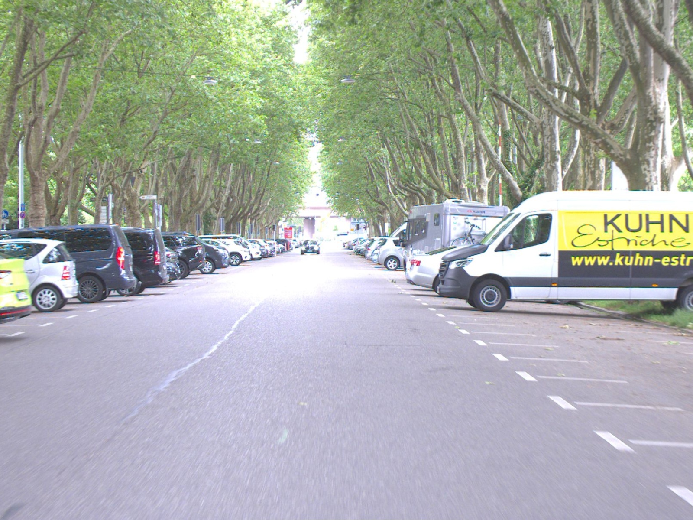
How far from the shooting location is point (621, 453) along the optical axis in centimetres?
1048

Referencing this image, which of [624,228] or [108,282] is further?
[108,282]

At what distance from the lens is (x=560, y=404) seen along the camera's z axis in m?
13.4

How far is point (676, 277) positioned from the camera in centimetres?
3104

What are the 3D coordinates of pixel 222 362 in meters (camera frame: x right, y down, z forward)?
(-1.44, 1.18, 17.16)

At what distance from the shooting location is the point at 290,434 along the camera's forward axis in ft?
36.9

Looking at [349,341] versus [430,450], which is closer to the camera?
[430,450]

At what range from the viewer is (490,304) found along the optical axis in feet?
102

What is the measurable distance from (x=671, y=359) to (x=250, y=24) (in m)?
57.2

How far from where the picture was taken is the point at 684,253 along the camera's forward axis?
102 ft

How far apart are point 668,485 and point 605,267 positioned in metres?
22.1

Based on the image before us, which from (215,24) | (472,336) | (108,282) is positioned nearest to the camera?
(472,336)

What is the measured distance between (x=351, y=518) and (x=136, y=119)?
6255cm

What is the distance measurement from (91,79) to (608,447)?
54255 mm

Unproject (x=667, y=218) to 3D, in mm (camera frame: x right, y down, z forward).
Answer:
(6719, -859, 31072)

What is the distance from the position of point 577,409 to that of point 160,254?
29077 millimetres

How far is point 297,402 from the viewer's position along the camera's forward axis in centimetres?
1331

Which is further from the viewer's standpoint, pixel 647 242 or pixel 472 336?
pixel 647 242

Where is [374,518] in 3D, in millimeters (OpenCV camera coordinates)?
(150, 1397, 8067)

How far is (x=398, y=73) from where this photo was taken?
79950 mm

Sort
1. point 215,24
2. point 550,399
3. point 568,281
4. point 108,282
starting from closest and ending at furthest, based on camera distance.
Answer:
point 550,399 → point 568,281 → point 108,282 → point 215,24

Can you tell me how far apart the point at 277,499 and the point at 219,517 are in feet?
1.93

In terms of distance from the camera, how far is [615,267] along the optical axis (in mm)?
30987
